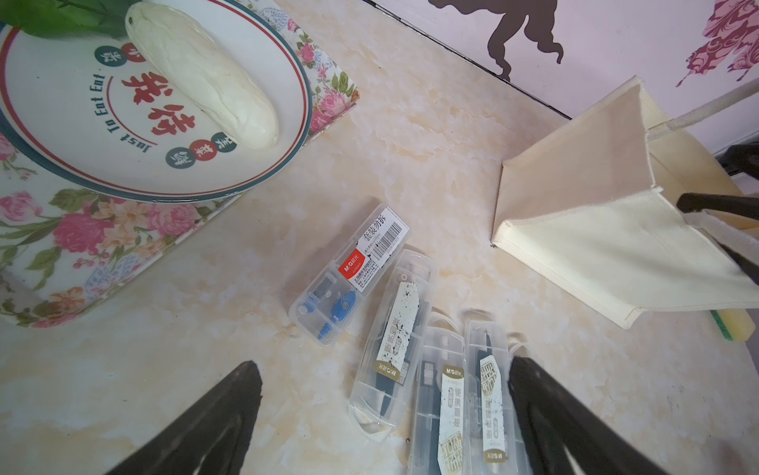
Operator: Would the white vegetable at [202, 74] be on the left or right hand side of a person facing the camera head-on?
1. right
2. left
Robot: 1. right
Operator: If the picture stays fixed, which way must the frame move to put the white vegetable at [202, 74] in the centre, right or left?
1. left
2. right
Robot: 1. left
